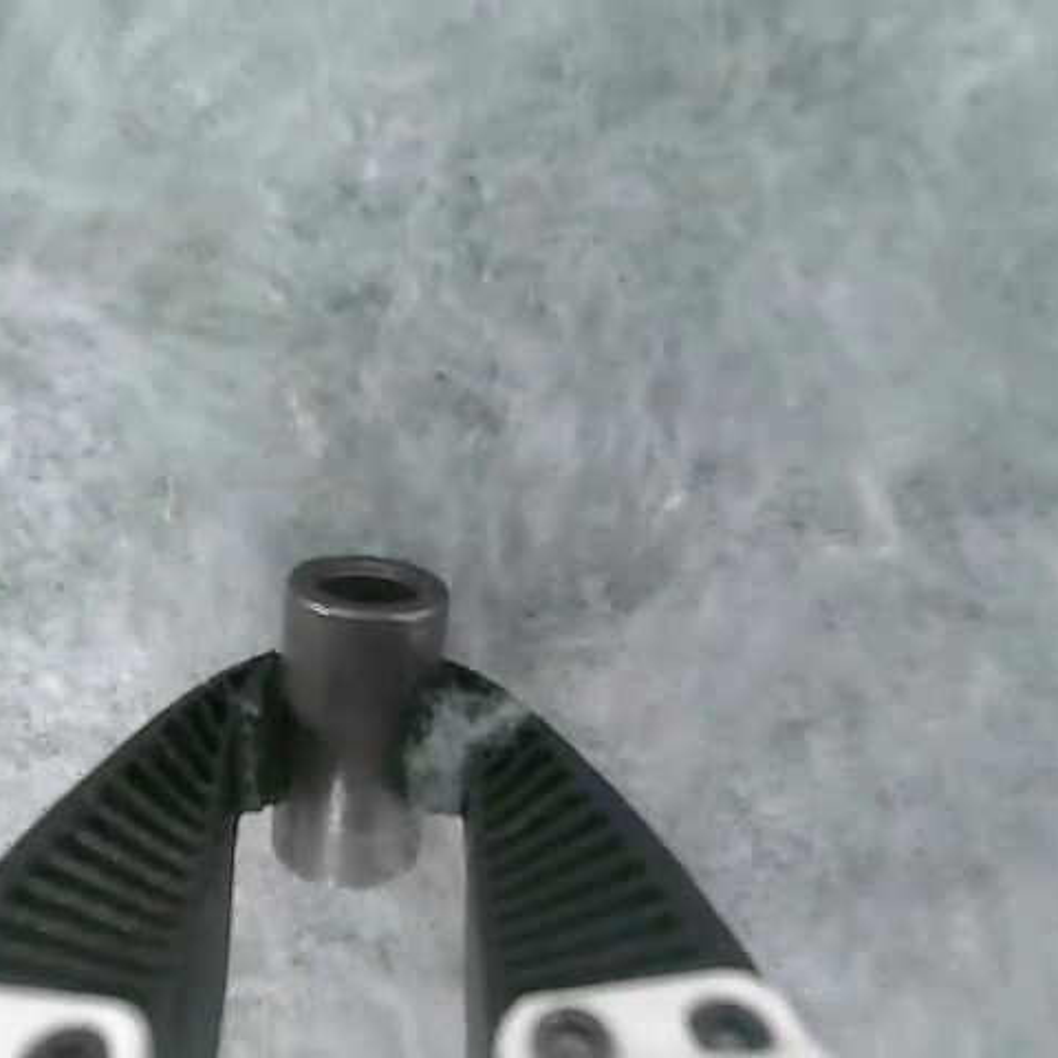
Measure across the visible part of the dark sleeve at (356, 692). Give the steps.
Physical size ≈ 3.9 cm
Endpoints: (335, 883), (371, 557)
Apparent size = sqrt((371 - 335)^2 + (883 - 557)^2) = 328 px
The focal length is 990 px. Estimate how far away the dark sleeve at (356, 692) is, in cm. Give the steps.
Distance = focal length * physical size / apparent size = 990 * 3.9 / 328 = 11.8 cm
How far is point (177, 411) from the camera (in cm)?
12.4
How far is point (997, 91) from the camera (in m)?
0.109
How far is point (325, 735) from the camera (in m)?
0.111
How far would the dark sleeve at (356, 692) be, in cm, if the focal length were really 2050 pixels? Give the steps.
Distance = focal length * physical size / apparent size = 2050 * 3.9 / 328 = 24.4 cm
